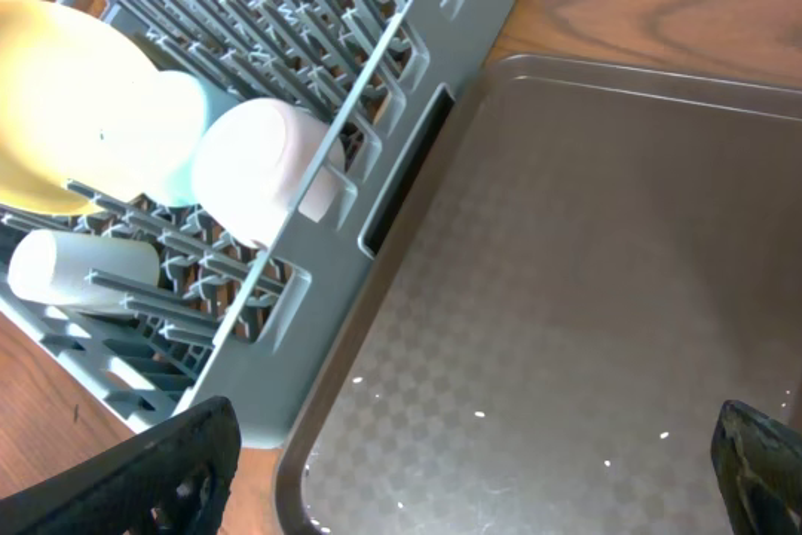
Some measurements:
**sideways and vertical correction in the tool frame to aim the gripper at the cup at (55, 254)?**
In the end effector's frame, pointing the fingers straight at the cup at (55, 254) calls for a shift of 0.328 meters to the left and 0.078 meters down.

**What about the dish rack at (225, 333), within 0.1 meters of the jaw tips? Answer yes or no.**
No.

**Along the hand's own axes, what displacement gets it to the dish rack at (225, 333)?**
The fingertips will meet the dish rack at (225, 333) after a gripper-frame move of 0.150 meters to the left, 0.089 meters down and 0.176 meters forward.

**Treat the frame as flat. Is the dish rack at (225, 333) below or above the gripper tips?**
In the frame, the dish rack at (225, 333) is above the gripper tips.

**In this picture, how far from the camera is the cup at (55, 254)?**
The camera sees the cup at (55, 254) at a depth of 0.376 meters.

